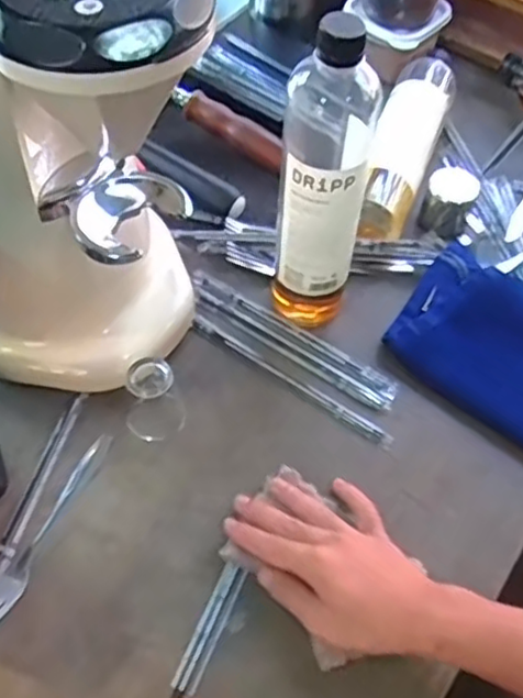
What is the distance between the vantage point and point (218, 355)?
0.644 meters

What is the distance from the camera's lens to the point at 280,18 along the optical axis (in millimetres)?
892

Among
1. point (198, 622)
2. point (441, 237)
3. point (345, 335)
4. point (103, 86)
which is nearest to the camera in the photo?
point (103, 86)

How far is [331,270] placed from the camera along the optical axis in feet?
1.973

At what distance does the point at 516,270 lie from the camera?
70.3cm

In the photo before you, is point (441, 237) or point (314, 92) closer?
point (314, 92)

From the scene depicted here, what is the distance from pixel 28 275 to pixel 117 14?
244mm

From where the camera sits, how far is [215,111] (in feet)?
2.508

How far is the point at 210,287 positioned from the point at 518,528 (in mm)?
335

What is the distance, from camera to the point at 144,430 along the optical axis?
602 millimetres

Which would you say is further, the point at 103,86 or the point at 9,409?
the point at 9,409

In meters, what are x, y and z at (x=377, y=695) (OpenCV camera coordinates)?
(0.077, 0.229, 0.484)

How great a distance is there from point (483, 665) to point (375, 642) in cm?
6.8

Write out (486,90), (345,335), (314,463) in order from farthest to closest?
1. (486,90)
2. (345,335)
3. (314,463)

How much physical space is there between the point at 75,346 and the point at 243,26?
49.1 centimetres

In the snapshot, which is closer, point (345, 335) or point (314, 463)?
point (314, 463)

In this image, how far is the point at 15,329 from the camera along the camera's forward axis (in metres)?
0.587

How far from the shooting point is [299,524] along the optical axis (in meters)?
0.533

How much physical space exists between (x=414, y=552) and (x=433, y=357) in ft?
0.541

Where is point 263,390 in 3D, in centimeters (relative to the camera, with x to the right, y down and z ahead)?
(0.2, 3.6, 62.8)

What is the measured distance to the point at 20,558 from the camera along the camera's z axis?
0.537 m

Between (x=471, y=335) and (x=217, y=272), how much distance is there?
0.781ft

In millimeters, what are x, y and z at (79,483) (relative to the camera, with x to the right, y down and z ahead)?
(-141, 104, 573)
